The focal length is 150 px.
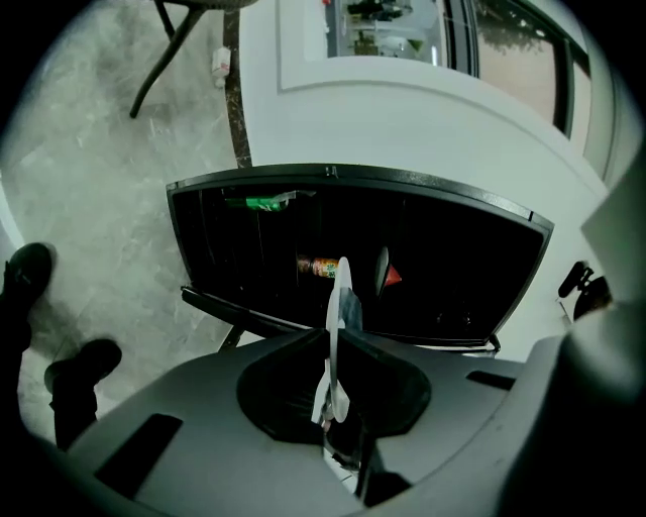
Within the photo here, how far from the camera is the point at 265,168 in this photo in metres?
0.233

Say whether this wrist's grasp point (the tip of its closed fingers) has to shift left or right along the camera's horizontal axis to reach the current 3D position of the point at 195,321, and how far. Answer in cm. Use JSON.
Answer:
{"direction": "left", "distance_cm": 55.8}

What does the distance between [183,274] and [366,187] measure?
2.119ft

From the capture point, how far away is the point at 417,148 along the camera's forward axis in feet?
1.322

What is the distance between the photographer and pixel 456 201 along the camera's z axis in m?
0.185

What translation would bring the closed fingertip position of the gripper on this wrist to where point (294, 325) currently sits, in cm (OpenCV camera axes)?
(-8.7, 12.1, 25.5)

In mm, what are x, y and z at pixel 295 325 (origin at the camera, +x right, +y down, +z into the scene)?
(-77, 174, 365)

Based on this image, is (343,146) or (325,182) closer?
(325,182)

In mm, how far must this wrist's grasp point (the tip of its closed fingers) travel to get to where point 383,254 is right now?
357

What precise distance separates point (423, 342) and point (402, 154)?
22.47 inches

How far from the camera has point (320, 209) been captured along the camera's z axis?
1.615 feet

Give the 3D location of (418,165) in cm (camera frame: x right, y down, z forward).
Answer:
(31.8, -31.6, 42.9)

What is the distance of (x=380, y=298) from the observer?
0.415 meters

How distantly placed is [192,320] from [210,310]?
0.233m

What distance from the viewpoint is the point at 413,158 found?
1.386 ft

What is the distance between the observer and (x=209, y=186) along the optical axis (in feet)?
0.897

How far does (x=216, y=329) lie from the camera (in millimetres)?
623

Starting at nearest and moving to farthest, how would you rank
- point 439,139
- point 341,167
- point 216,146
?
point 341,167, point 439,139, point 216,146

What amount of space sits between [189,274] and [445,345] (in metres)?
0.836

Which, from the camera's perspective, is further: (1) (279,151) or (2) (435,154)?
(1) (279,151)

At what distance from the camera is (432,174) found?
429 millimetres

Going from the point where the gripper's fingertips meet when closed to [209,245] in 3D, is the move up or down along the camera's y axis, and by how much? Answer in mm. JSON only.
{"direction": "up", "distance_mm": 90}

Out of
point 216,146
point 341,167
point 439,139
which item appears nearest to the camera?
point 341,167

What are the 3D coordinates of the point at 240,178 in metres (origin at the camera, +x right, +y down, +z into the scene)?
(-0.162, -0.151, 0.250)

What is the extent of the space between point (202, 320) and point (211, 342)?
0.492ft

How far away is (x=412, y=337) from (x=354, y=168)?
1.302 ft

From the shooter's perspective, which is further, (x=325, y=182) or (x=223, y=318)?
(x=223, y=318)
